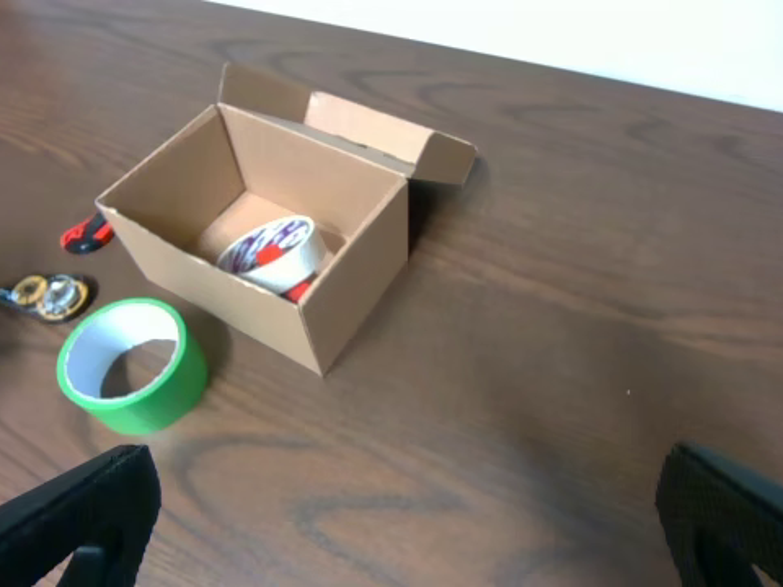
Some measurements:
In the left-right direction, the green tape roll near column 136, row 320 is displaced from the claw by 20.8 cm left.
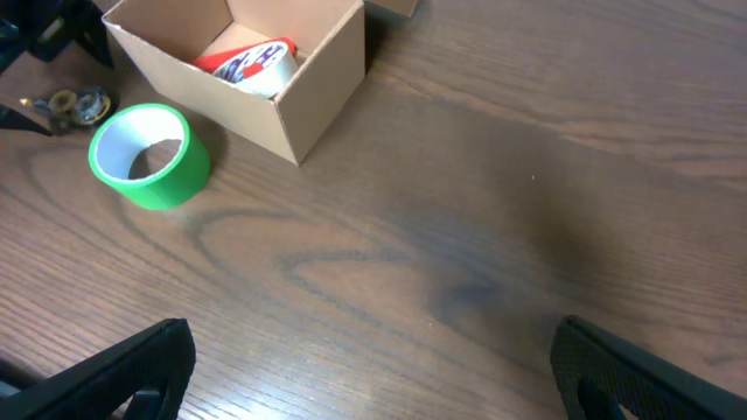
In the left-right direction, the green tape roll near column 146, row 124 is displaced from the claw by 21.9 cm left.
